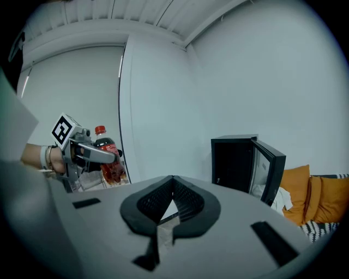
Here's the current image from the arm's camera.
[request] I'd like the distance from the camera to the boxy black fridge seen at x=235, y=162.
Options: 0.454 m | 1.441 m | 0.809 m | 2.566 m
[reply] 0.809 m
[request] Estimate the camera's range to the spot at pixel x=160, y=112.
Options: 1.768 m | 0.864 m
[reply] 0.864 m
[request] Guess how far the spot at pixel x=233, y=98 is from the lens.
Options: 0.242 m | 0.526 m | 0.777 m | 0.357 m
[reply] 0.777 m
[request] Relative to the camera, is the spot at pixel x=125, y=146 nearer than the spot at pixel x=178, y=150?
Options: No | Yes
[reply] Yes
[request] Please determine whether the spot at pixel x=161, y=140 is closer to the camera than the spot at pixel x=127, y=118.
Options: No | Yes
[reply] No
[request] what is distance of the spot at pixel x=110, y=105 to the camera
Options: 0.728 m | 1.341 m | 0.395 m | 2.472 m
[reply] 0.728 m
